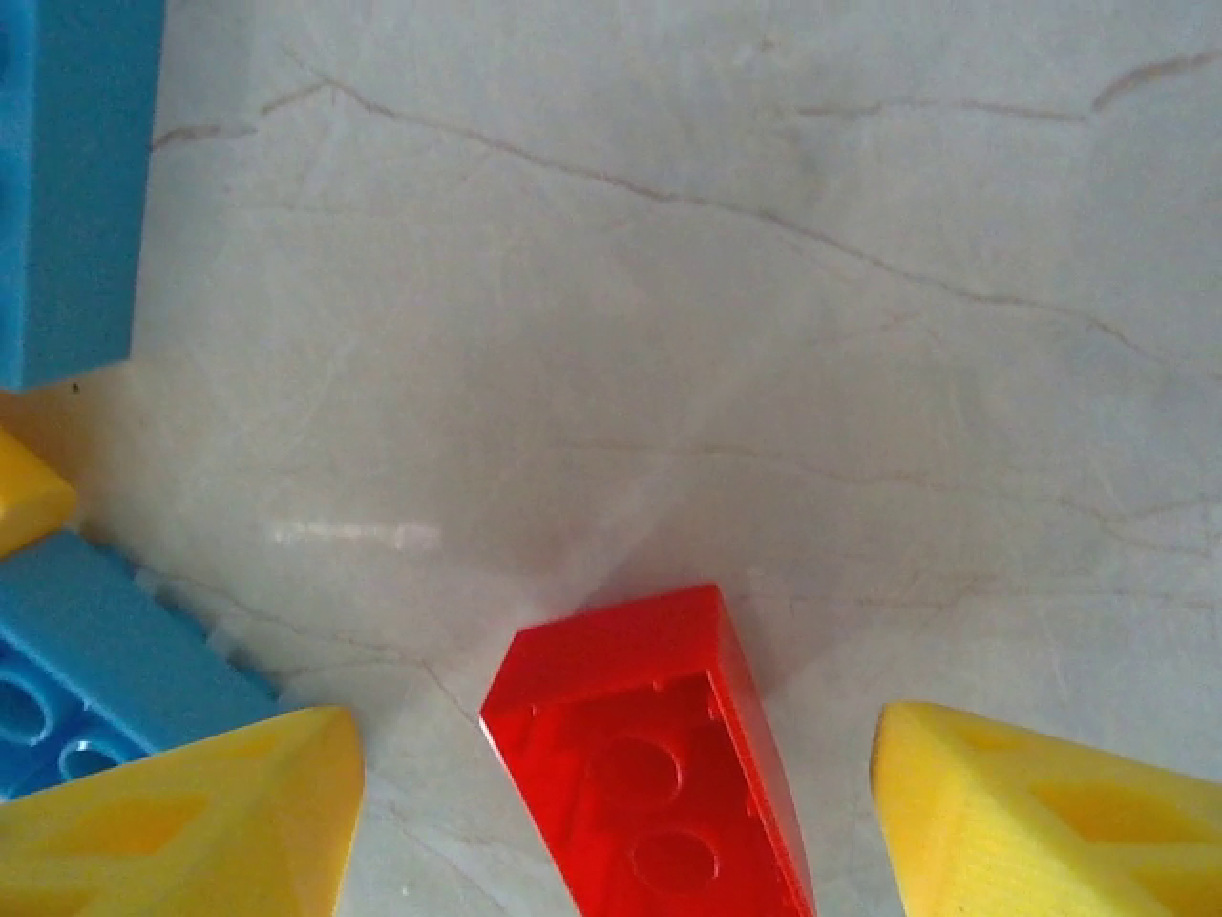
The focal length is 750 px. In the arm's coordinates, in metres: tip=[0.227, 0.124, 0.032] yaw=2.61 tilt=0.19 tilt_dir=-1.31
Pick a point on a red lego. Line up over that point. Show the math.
Red lego: pixel (625, 725)
Going straight down, the gripper lands at: (617, 724)
Offset right in the picture ≈ 0.000 m
Offset up in the picture ≈ 0.000 m
Picture right, in the arm's axes = (cos(yaw), sin(yaw)) = (cos(2.61), sin(2.61)) = (-0.862, 0.507)
Picture up, in the arm's axes = (-sin(yaw), cos(yaw)) = (-0.507, -0.862)
Move = offset right · picture right + offset up · picture up = 0.000 · (-0.862, 0.507) + 0.000 · (-0.507, -0.862) = (0.000, 0.000) m
Target = tip + move = (0.227, 0.124) + (0.000, 0.000) = (0.227, 0.124) m
Length of the move = √(0.000² + 0.000²) = 0.000 m
Lined up before the move (within 0.02 m)? 0.000 < 0.02, so yes
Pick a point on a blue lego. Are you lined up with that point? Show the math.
Blue lego: pixel (79, 58)
Going straight down, the gripper lands at: (617, 724)
Offset right in the picture ≈ -0.062 m
Offset up in the picture ≈ 0.081 m
Picture right, in the arm's axes = (cos(yaw), sin(yaw)) = (cos(2.61), sin(2.61)) = (-0.862, 0.507)
Picture up, in the arm's axes = (-sin(yaw), cos(yaw)) = (-0.507, -0.862)
Move = offset right · picture right + offset up · picture up = -0.062 · (-0.862, 0.507) + 0.081 · (-0.507, -0.862) = (0.012, -0.101) m
Target = tip + move = (0.227, 0.124) + (0.012, -0.101) = (0.239, 0.023) m
Length of the move = √(0.012² + (-0.101)²) = 0.102 m
Lined up (within 0.02 m)? 0.102 ≥ 0.02, so no
